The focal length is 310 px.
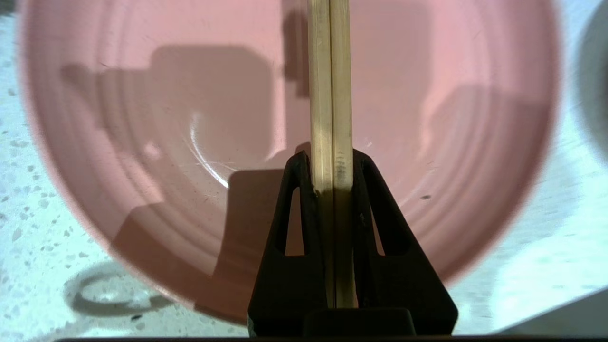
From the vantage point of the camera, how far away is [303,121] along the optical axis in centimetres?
13.0

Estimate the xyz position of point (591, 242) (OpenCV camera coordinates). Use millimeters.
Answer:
(144, 33, 151)

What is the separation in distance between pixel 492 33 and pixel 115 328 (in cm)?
20.1

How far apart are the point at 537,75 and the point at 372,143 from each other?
74 mm

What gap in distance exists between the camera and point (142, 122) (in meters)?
0.123

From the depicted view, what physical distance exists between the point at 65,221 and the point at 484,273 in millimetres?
184

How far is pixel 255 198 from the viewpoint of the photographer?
13.0cm

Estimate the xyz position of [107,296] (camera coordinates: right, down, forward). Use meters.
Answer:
(-0.079, 0.049, 0.125)

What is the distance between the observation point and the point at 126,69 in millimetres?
121

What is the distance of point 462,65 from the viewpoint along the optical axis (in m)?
0.136

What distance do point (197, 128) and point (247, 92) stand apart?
2.6cm

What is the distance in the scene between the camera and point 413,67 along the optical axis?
13.5cm

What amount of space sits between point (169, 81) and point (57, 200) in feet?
0.214

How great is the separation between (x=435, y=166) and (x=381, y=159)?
2.5 centimetres

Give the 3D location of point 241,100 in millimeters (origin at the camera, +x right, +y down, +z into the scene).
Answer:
(-25, -31, 128)

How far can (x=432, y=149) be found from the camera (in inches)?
5.49

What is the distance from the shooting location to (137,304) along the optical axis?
126mm

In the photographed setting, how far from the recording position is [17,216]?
0.121m
